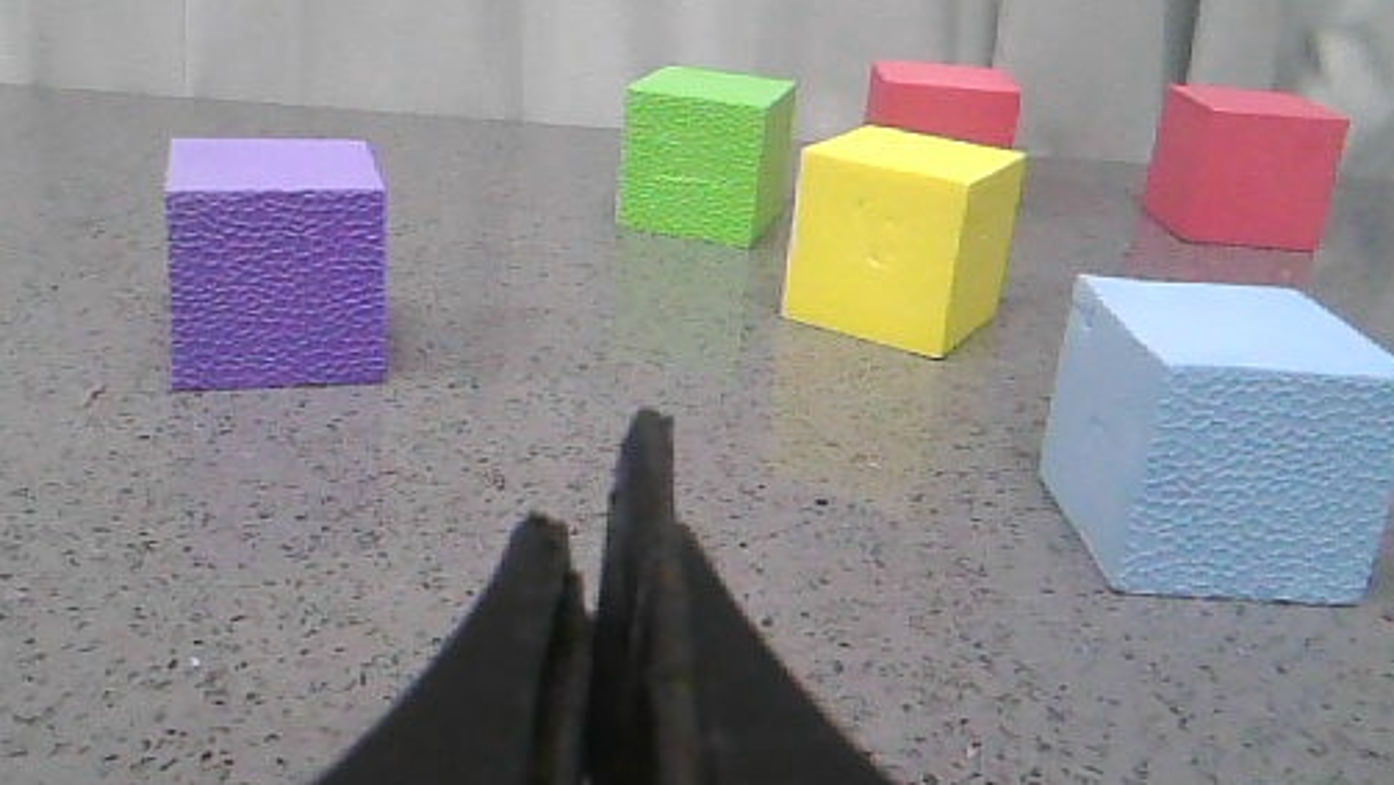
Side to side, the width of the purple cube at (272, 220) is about 0.058m.
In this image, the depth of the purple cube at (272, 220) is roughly 0.382m.
